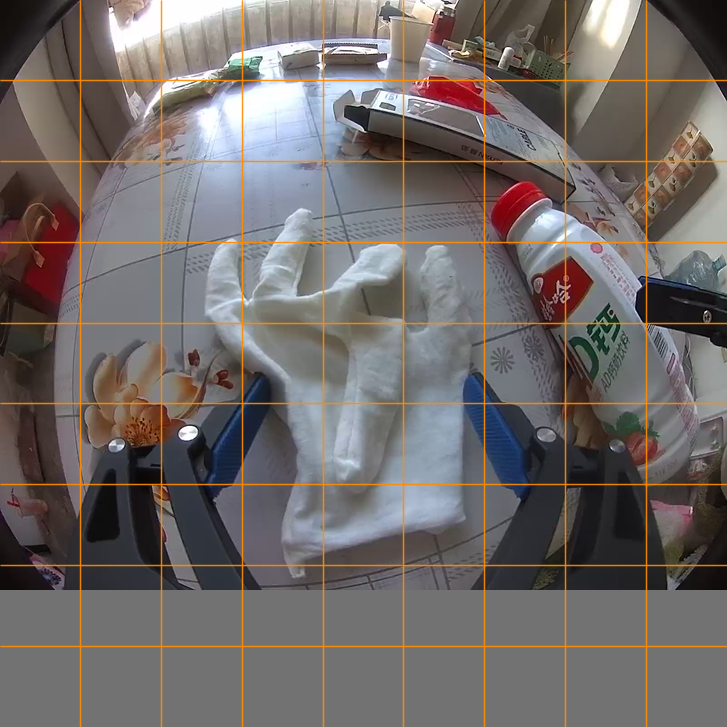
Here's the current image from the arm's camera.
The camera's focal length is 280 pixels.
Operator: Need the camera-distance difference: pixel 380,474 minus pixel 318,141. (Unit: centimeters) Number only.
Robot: -9.9
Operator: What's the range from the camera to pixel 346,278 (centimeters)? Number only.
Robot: 12.9
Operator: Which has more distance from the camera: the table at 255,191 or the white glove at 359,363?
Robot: table
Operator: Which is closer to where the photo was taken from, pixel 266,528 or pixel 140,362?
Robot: pixel 266,528
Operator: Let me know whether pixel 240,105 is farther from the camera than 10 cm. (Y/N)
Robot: Y.
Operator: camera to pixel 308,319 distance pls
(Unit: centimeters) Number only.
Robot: 11.9
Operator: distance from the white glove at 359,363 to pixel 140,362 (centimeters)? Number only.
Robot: 12.1
